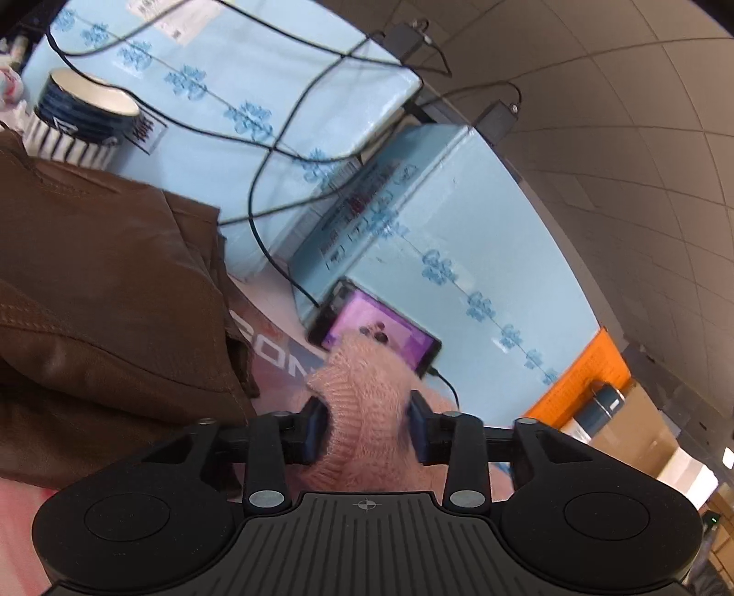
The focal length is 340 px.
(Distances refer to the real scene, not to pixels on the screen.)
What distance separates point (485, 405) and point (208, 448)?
0.506 meters

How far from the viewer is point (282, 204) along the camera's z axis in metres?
0.305

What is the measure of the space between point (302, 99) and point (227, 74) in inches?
3.30

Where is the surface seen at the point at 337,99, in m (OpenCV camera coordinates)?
(-0.029, -0.200, 0.272)

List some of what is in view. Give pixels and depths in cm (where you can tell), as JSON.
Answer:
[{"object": "pink knit sweater", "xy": [367, 404]}, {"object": "phone", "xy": [374, 333]}, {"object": "striped blue bowl", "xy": [78, 119]}, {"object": "folded brown leather jacket", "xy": [106, 294], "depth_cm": 11.3}]

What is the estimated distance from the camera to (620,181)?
2.227m

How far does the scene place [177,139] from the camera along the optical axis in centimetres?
26.6

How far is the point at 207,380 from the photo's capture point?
0.122 m

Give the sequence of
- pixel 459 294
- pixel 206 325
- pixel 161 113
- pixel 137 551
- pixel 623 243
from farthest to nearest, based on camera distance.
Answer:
pixel 623 243 → pixel 459 294 → pixel 161 113 → pixel 206 325 → pixel 137 551

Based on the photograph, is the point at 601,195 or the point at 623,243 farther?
the point at 623,243

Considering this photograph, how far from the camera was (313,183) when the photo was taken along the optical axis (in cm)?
30.1

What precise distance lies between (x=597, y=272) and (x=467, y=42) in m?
3.695

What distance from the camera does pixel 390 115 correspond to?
0.947 feet

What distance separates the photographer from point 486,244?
1.204ft

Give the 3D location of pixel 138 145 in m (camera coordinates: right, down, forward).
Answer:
(-0.233, -0.173, 0.259)

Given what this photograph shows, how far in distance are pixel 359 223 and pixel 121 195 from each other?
0.245m

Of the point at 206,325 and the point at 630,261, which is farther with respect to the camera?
the point at 630,261

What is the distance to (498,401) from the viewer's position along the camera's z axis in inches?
20.53
